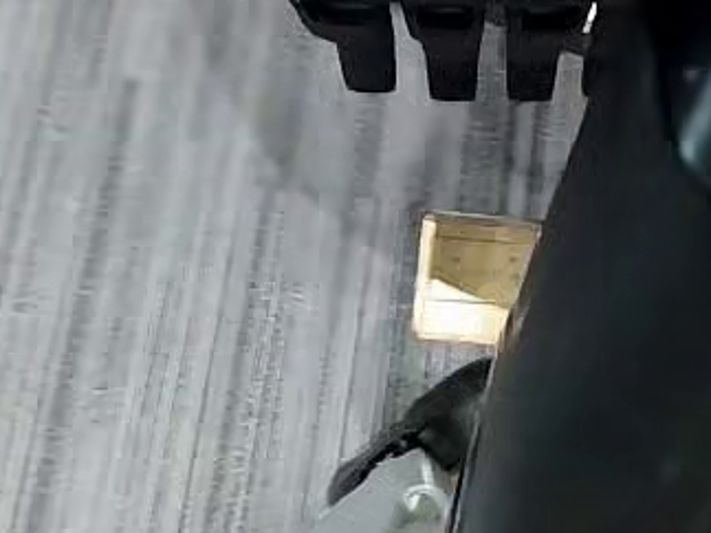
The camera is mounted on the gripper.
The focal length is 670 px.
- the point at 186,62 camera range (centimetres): 66.1
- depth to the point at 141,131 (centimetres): 65.8
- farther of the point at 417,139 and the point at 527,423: point at 417,139
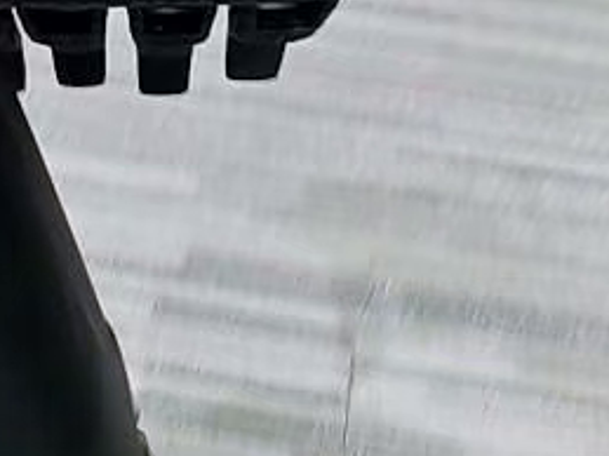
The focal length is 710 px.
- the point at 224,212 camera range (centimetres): 67.2
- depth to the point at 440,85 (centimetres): 74.7
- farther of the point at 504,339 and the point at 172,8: point at 504,339
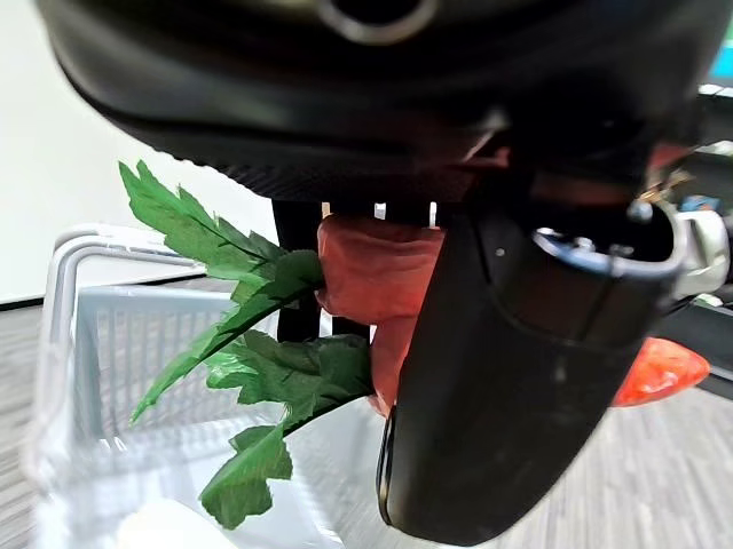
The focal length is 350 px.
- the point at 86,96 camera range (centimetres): 5.4
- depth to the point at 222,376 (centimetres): 11.6
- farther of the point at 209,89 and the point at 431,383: point at 431,383
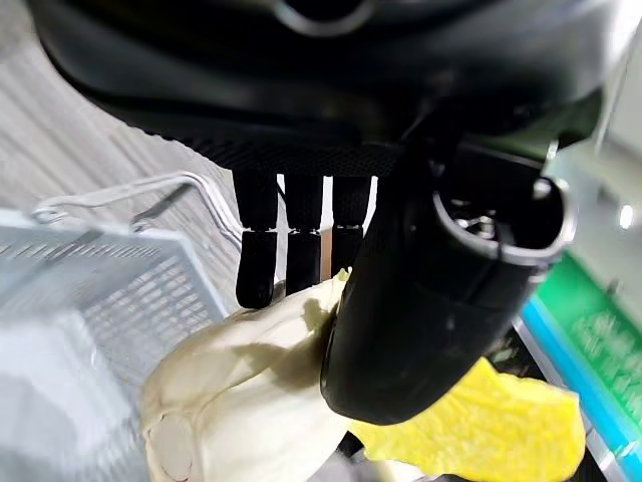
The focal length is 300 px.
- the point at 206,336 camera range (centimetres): 10.6
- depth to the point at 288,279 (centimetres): 15.6
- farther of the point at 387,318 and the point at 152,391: point at 152,391
